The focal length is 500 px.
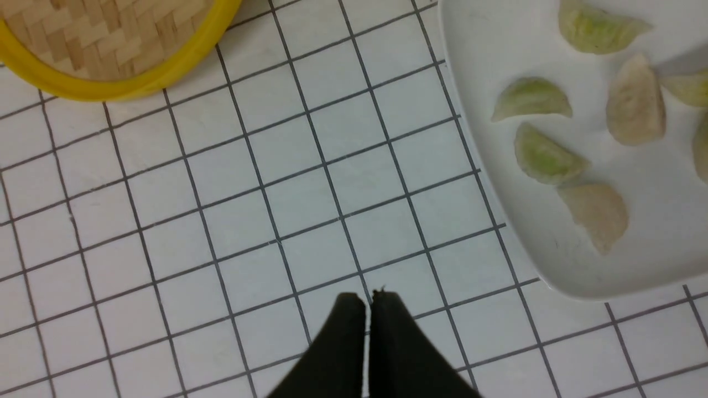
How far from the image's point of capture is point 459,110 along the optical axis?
0.337 meters

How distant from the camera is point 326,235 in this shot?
34.2 centimetres

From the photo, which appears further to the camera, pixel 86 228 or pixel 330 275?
pixel 86 228

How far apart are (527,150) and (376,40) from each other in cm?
12.8

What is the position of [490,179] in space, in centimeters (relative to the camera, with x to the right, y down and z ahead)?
(8.4, -1.6, 31.3)

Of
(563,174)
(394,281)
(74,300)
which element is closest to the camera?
(563,174)

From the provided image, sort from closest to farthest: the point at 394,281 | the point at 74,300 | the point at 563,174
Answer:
the point at 563,174 < the point at 394,281 < the point at 74,300

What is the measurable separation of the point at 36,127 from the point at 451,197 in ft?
1.025

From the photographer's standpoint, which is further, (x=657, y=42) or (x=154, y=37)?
(x=154, y=37)

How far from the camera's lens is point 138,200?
36.2cm

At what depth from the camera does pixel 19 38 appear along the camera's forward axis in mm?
372

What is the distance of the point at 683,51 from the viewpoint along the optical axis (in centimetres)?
31.7

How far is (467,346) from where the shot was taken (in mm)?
324

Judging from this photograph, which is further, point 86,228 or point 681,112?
point 86,228

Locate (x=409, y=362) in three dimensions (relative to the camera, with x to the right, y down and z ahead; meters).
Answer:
(0.009, 0.026, 0.083)

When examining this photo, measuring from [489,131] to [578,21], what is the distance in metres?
0.085

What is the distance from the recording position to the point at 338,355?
85mm

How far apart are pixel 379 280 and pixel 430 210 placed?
2.29 inches

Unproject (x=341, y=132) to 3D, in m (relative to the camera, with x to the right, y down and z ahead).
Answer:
(-0.011, -0.051, 0.347)

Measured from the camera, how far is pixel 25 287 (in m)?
0.368

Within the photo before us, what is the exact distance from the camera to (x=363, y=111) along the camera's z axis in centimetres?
34.6

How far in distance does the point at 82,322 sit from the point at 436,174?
272 mm
